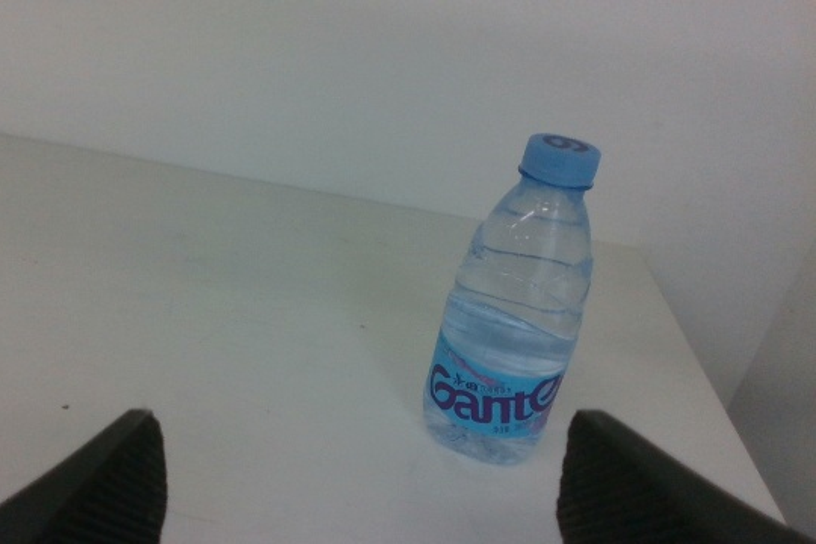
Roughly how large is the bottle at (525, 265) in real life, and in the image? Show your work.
Actual size ≈ 16.4 cm
Endpoints: (476, 457), (559, 137)
Size in the image = sqrt((559 - 476)^2 + (457 - 137)^2) = 331 px
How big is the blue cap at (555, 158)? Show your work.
Actual size ≈ 3.0 cm
Endpoints: (526, 149), (595, 172)
Size in the image = sqrt((595 - 526)^2 + (172 - 149)^2) = 73 px
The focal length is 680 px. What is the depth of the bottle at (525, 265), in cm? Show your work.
Distance from the camera = focal length * actual size / size in the image = 680 * 16.4 / 331 = 33.7 cm
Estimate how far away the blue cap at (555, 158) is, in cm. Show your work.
Distance from the camera = focal length * actual size / size in the image = 680 * 3.0 / 73 = 27.9 cm
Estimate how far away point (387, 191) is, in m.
0.65
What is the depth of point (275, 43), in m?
0.60
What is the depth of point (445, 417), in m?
0.35
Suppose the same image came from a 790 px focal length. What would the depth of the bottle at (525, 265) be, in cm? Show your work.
Distance from the camera = focal length * actual size / size in the image = 790 * 16.4 / 331 = 39.1 cm
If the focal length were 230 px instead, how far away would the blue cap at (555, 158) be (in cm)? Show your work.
Distance from the camera = focal length * actual size / size in the image = 230 * 3.0 / 73 = 9.5 cm
